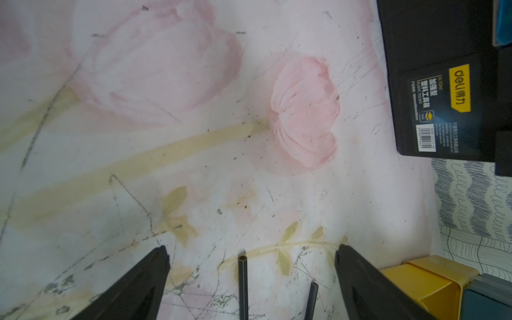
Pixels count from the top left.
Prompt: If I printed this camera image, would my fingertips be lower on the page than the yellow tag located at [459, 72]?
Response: yes

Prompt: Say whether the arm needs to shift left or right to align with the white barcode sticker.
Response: right

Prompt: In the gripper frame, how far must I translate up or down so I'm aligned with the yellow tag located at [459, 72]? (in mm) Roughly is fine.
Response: 74 up

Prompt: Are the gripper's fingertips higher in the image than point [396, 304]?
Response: yes

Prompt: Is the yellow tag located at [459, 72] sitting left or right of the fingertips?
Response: right

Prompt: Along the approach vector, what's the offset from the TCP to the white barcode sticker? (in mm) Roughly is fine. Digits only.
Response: 188

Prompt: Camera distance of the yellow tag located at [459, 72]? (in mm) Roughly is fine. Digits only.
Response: 214

